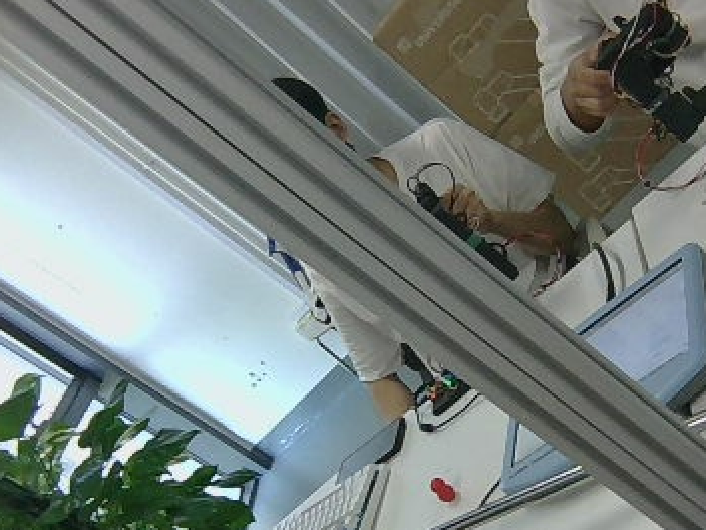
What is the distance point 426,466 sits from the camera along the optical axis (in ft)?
4.16

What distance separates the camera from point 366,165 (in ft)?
1.70

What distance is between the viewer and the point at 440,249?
0.52 metres

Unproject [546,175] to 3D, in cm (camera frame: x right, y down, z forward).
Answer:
(34.4, -15.9, 165.1)

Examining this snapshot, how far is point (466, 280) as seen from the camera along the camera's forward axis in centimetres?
52.4

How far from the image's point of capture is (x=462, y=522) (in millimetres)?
956

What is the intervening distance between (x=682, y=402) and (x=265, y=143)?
21.67 inches

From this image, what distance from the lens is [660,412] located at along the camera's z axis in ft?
1.87

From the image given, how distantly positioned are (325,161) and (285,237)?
0.162 ft

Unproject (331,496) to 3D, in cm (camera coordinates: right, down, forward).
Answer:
(-3.3, 35.7, 142.4)

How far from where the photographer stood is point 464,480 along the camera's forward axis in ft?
3.77

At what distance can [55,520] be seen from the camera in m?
2.95

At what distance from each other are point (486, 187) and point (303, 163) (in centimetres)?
114.3

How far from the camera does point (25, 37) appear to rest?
19.08 inches

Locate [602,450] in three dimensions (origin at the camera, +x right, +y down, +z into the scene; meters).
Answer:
(0.156, 0.116, 0.567)
